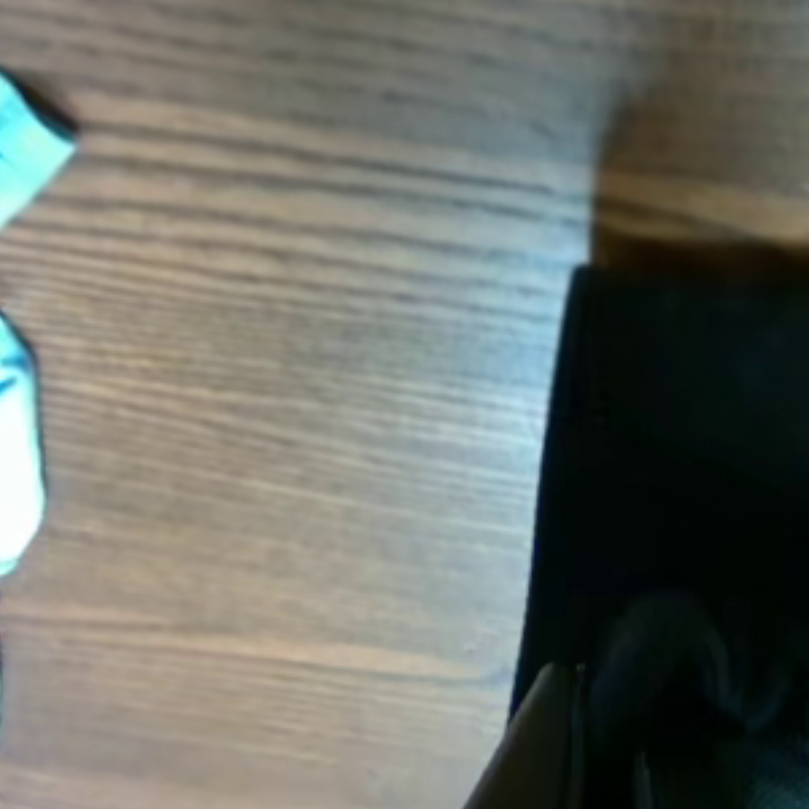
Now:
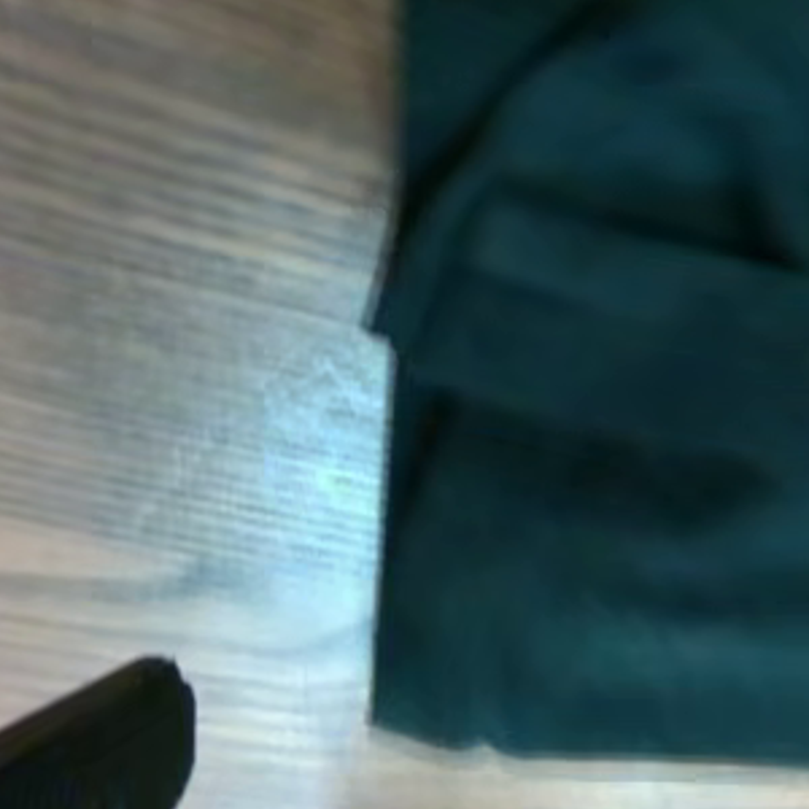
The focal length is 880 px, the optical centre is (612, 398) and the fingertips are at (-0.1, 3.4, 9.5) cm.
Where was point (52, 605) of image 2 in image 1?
[412, 686]
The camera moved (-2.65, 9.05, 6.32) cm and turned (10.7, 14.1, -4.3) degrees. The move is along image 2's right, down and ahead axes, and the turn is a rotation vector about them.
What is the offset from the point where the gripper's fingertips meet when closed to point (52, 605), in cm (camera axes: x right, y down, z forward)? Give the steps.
Match in image 1: (412, 686)
Lens distortion: small
With the camera's turn undone = (412, 686) rotated by (-10.7, -14.1, 4.3) degrees = (101, 896)
Disparity in y = 896 - 605 = 291 px
Pixels from centre = 896 - 398 = 498 px
Depth = (focal length × move down - pixels from centre × move ahead) / disparity = (880 × 9.05 - 498 × 6.32) / 291 = (7964 - 3147.36) / 291 = 4816.64 / 291 = 16.6 cm
Right of the camera = (x - centre x) × depth / focal length = (52 - 612) × 16.6 / 880 = -10.6 cm
Down from the camera = (y - centre y) × depth / focal length = (605 - 398) × 16.6 / 880 = 3.9 cm
Offset = (right, down, depth) - fingertips = (-10.6, 3.9, 16.6) - (-0.1, 3.4, 9.5) = (-10.5, 0.5, 7.1) cm
Is that point where the fingertips would close? no
